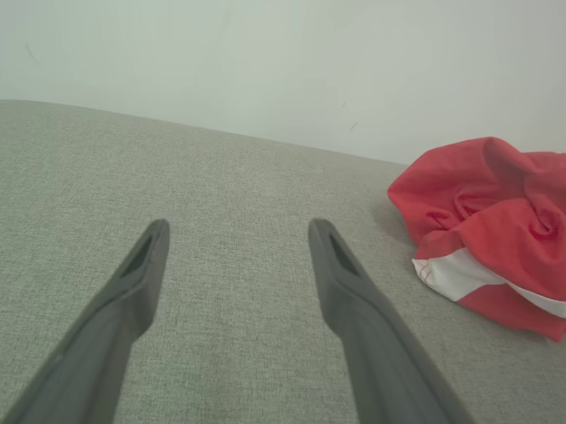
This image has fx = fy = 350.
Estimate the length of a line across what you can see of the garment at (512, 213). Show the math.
Physical span ≈ 15.3 cm
Edges: (483, 138), (561, 338)
Span in pixels = √((561 − 483)² + (338 − 138)²) = 215 px
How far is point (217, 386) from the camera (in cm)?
18.4
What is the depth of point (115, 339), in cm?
7.2
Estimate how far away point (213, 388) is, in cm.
18.3
